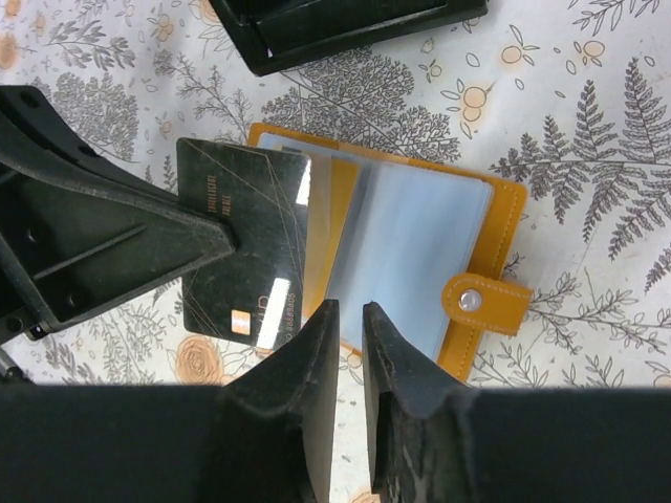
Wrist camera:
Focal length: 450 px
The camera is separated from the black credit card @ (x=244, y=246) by 18.0 cm.
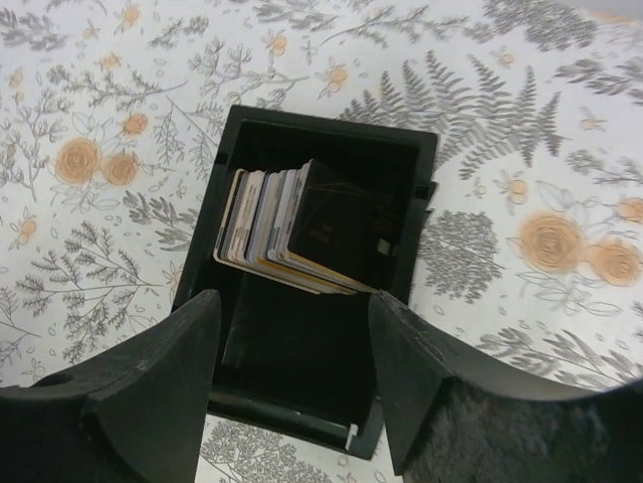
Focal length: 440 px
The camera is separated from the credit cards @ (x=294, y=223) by 23.4 cm.
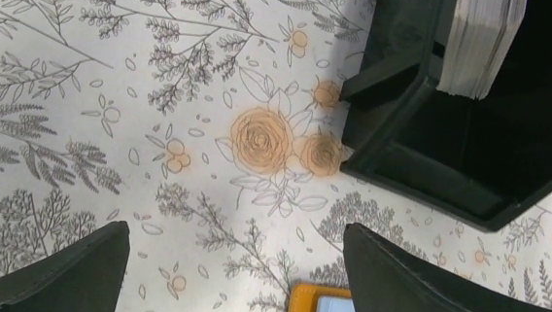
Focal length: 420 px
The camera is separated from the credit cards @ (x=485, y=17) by 24.3 cm.
